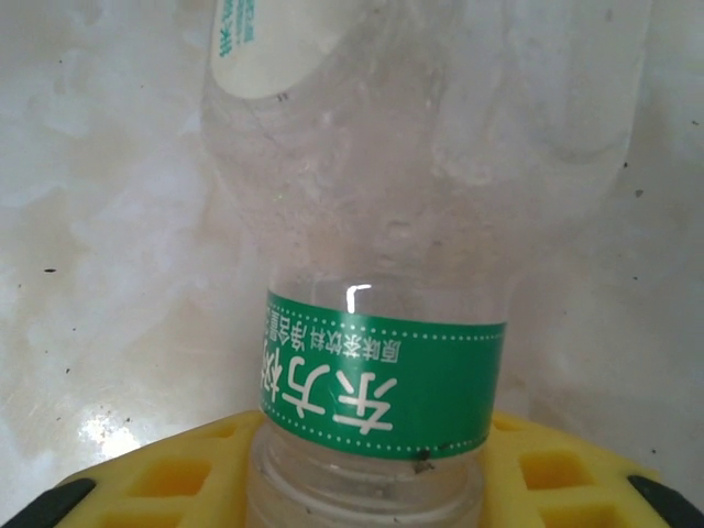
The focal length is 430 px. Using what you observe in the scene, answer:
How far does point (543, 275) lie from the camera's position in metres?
0.102

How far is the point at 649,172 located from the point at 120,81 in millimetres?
140

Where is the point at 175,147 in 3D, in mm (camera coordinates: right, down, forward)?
(-46, -32, 112)

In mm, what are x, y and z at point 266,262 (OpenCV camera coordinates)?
(-21, -2, 106)

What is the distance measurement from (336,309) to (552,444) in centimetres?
4.5

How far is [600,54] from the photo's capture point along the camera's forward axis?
0.111 m

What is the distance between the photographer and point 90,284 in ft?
0.350

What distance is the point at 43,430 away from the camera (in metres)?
0.101

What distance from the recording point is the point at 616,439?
9.5 cm

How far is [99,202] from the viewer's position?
111 millimetres

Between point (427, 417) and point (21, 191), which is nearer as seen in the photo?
point (427, 417)

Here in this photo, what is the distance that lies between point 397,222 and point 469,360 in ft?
0.153

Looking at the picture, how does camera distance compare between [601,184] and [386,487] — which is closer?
[386,487]

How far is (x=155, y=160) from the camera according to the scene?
112 millimetres

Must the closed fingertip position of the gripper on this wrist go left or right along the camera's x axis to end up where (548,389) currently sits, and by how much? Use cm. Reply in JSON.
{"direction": "right", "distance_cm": 4.4}

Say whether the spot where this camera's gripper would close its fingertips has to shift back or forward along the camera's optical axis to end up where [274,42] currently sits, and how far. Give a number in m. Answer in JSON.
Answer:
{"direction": "forward", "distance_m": 0.021}

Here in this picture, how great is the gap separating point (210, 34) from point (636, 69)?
0.113 m

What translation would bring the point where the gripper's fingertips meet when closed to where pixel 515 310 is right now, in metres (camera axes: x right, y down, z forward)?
(0.038, -0.025, 0.008)

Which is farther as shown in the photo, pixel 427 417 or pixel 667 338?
pixel 667 338

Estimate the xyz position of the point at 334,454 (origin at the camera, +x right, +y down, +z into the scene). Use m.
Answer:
(-0.003, 0.027, 0.062)

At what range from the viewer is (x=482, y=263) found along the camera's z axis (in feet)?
0.331

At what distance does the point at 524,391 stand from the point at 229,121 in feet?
0.320

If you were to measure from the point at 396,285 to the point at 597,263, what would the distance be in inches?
2.58

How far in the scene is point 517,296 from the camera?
0.102 metres

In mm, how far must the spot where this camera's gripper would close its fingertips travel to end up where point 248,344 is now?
32
